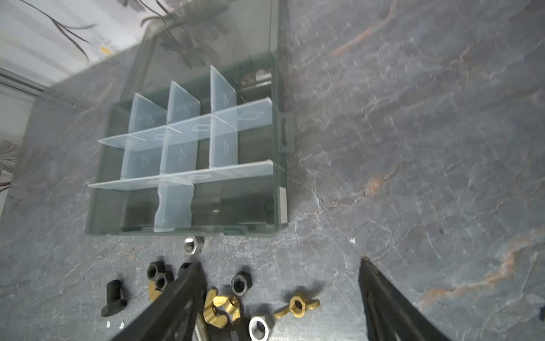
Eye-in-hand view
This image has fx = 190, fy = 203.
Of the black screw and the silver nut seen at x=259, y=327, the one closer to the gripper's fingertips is the silver nut.
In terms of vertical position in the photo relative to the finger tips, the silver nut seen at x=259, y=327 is further down.
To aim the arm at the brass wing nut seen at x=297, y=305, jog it 1 inch to the right and 5 inches down.
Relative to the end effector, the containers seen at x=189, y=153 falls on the left.
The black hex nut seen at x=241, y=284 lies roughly 7 inches from the fingertips.
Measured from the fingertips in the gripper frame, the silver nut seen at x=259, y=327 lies 1 inch left, 6 inches down and 2 inches forward.
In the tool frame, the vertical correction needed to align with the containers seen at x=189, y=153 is 1 inch down.
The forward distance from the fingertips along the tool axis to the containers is 8 inches.
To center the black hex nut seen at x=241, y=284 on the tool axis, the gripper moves 2 inches left and 5 inches down.
